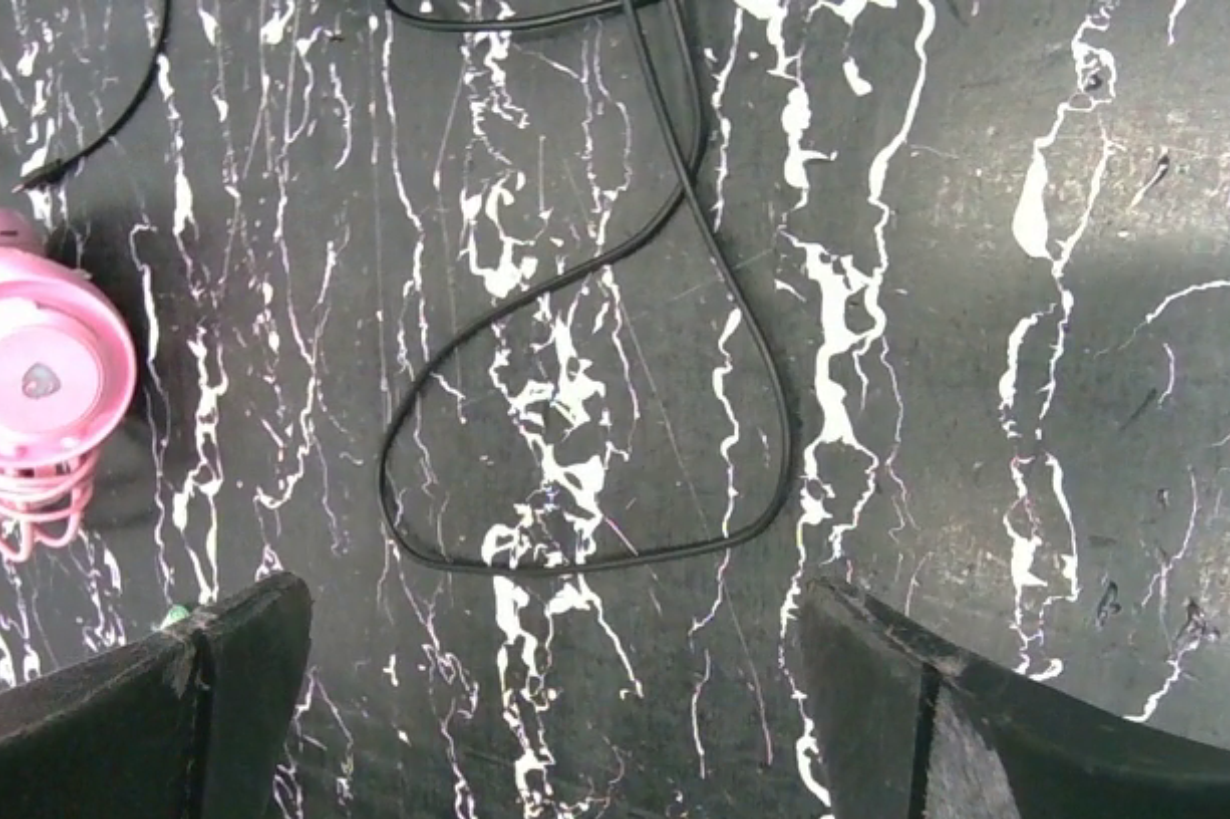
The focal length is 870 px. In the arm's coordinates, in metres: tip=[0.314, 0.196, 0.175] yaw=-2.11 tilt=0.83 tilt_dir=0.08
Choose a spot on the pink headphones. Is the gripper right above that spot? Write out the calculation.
Pink headphones: pixel (1, 376)
Going straight down, the gripper lands at: (830, 447)
Error right in the picture ~ -0.359 m
Error up in the picture ~ 0.011 m
Picture right, in the arm's axes = (cos(yaw), sin(yaw)) = (cos(-2.11), sin(-2.11)) = (-0.513, -0.858)
Picture up, in the arm's axes = (-sin(yaw), cos(yaw)) = (0.858, -0.513)
Move = error right * picture right + error up * picture up = -0.359 * (-0.513, -0.858) + 0.011 * (0.858, -0.513) = (0.194, 0.302) m
Target = tip + move = (0.314, 0.196) + (0.194, 0.302) = (0.508, 0.498) m
Distance to move = sqrt(0.194**2 + 0.302**2) = 0.359 m
Lined up (within 0.02 m)? 0.359 >= 0.02, so no
